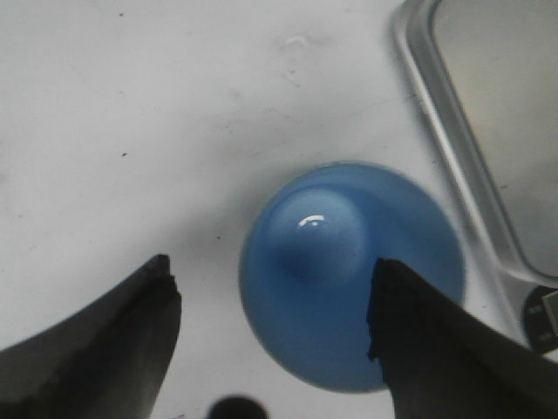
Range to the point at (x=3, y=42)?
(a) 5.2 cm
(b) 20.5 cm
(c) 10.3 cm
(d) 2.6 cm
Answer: b
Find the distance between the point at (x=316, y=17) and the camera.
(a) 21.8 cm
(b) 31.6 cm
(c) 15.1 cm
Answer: a
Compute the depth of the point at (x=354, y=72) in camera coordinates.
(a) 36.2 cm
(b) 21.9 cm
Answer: b
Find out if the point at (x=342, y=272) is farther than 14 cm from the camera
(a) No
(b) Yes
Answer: b
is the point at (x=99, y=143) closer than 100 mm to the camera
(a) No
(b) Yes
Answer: a
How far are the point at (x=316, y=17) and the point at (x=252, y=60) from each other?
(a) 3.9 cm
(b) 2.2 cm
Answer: a
